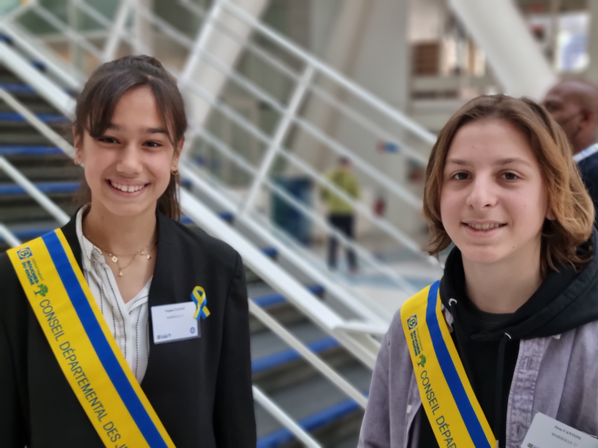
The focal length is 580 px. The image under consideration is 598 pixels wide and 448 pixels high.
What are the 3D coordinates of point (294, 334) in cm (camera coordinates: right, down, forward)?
(-2, 52, 272)

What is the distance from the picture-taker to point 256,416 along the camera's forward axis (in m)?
2.37

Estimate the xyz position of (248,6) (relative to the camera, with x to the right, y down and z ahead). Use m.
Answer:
(-0.39, -1.68, 4.50)

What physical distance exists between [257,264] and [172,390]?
3.92ft

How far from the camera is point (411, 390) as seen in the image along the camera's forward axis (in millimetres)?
1043

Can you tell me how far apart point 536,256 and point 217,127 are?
29.6ft

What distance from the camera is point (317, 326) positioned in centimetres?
282

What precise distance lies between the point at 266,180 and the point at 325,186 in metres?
0.45

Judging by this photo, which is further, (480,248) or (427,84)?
(427,84)

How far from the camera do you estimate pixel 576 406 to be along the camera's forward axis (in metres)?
0.88

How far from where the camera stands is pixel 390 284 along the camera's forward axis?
6375 mm

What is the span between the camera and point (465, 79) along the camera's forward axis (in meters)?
9.87

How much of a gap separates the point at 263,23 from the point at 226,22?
6.32 m

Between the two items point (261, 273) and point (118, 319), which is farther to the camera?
point (261, 273)

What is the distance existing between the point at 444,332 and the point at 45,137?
2450 millimetres

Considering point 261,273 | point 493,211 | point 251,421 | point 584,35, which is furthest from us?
point 584,35

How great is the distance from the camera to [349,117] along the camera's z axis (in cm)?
1020

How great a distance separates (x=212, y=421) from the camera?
41.6 inches

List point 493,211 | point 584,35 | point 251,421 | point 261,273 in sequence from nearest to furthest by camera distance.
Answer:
point 493,211 < point 251,421 < point 261,273 < point 584,35

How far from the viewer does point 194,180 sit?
2982 mm

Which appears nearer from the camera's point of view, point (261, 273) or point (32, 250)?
point (32, 250)

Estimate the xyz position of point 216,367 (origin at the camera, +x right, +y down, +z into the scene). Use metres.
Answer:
(-0.15, 0.26, 1.06)

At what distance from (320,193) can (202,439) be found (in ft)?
21.1
